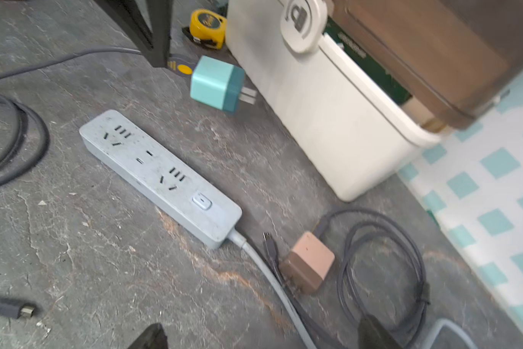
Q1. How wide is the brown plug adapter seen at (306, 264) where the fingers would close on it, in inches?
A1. My estimate is 1.6 inches.

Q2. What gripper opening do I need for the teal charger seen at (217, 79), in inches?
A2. I'd estimate 1.8 inches.

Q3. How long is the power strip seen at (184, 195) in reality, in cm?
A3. 17.6 centimetres, roughly.

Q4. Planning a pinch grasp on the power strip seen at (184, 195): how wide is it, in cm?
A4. I'd put it at 4.8 centimetres.

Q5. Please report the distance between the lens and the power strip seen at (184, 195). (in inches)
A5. It's roughly 9.8 inches from the lens.

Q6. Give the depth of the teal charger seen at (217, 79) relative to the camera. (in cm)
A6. 23.4 centimetres, roughly.

